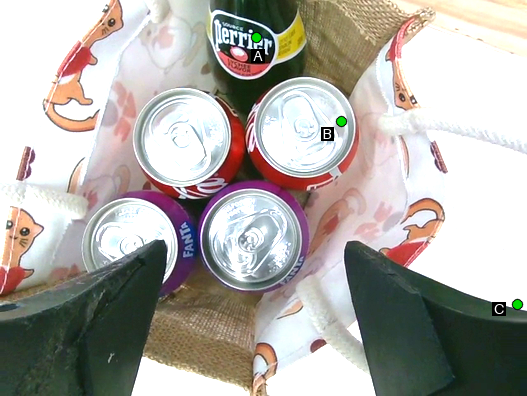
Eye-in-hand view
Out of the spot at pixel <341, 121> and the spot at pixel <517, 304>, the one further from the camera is the spot at pixel <517, 304>.
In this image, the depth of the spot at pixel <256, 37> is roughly 16.3 cm.
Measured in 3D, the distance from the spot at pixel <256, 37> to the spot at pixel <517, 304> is 30.3 cm.
